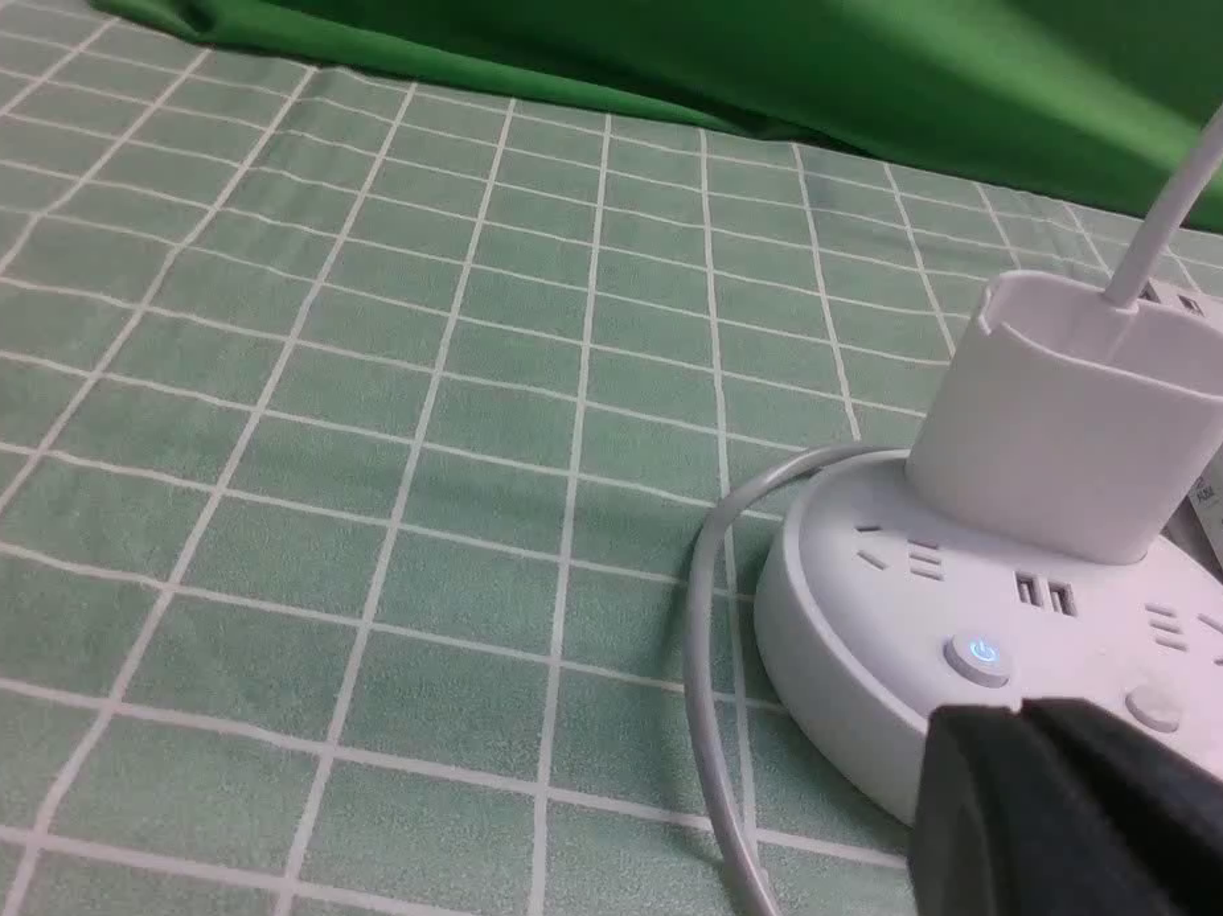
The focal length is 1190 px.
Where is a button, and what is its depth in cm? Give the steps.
Position in the image: (975, 656)
Edge pixels: (944, 646), (1010, 673)
Size in the image = sqrt((1010 - 944)^2 + (673 - 646)^2) = 71 px
Real size ≈ 1.6 cm
Distance from the camera = focal length * real size / size in the image = 1190 * 1.6 / 71 = 26.8 cm
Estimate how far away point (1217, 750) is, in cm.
27.6
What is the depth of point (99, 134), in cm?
48.3
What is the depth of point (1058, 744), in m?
0.105
